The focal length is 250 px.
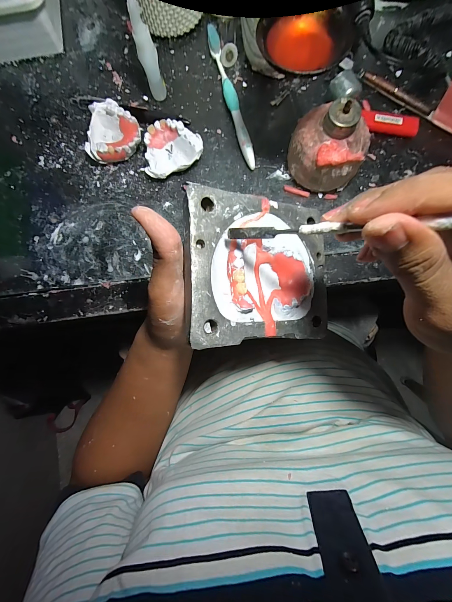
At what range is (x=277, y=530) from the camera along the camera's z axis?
17.4 cm

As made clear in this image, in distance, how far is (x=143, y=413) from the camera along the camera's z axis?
0.915 ft

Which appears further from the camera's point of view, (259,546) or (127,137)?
(127,137)

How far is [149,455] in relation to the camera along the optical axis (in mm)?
307

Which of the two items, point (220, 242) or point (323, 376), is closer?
point (220, 242)

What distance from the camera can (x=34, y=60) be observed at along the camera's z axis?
315 mm

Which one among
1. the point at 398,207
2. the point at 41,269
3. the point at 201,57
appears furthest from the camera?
the point at 201,57

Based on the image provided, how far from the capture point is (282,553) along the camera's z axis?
162 millimetres

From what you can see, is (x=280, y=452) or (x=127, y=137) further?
(x=127, y=137)

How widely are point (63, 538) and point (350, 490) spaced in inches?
10.32

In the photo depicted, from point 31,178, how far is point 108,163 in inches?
3.63

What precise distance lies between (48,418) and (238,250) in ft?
3.387

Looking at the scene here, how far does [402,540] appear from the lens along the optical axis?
158mm

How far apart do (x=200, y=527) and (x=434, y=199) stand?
0.240 meters

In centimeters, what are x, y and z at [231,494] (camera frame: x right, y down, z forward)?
(0.4, 15.2, 20.0)

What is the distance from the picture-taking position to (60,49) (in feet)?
1.029

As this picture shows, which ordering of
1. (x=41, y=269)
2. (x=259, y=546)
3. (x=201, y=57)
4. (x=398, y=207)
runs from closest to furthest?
(x=398, y=207)
(x=259, y=546)
(x=41, y=269)
(x=201, y=57)

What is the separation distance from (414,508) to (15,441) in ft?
3.531

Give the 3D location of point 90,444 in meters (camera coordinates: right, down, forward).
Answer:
(-0.153, 0.162, 0.285)

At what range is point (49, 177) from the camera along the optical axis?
29.6 cm

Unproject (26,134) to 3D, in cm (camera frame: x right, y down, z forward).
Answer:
(-23.7, -19.8, 30.1)

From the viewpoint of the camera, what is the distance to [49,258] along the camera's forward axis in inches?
11.16

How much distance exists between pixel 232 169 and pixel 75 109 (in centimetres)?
20.4
